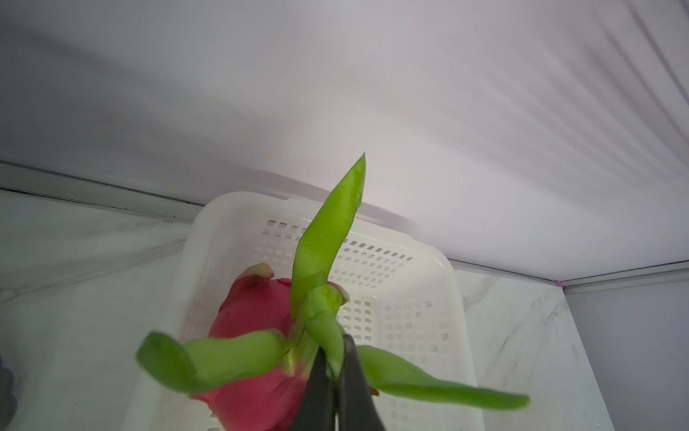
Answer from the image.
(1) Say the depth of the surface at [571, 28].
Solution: About 0.132 meters.
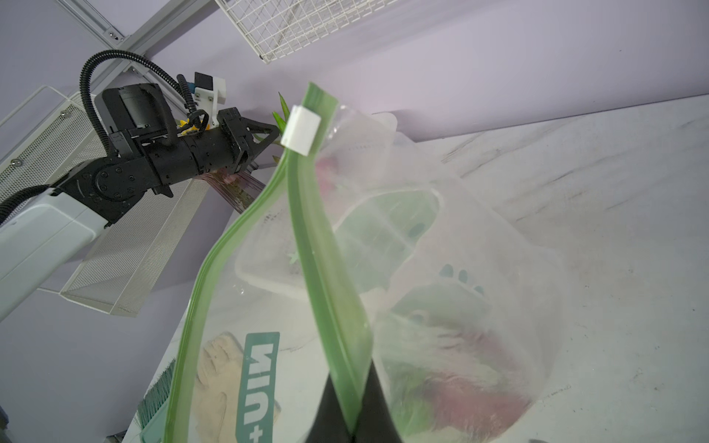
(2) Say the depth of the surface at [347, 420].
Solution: About 0.063 meters.
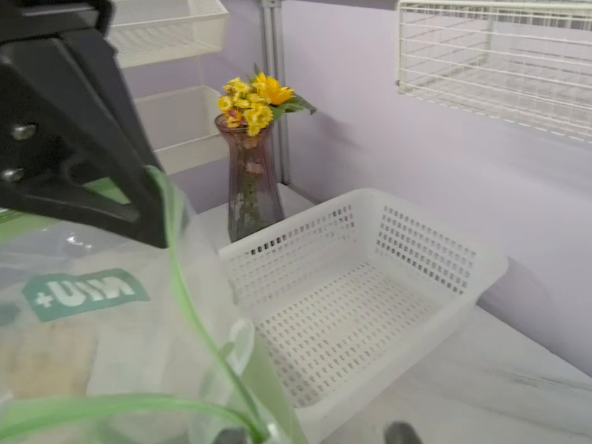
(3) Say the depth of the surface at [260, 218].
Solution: About 0.721 meters.
